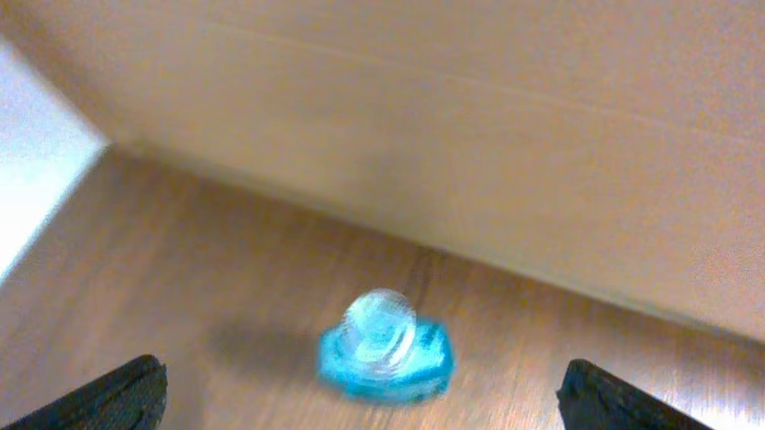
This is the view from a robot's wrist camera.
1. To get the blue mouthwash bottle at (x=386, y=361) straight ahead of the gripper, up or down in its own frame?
It's down in the gripper's frame.
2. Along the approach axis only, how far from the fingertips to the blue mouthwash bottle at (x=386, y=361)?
Still 12.7 centimeters.
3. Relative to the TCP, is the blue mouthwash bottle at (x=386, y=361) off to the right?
yes
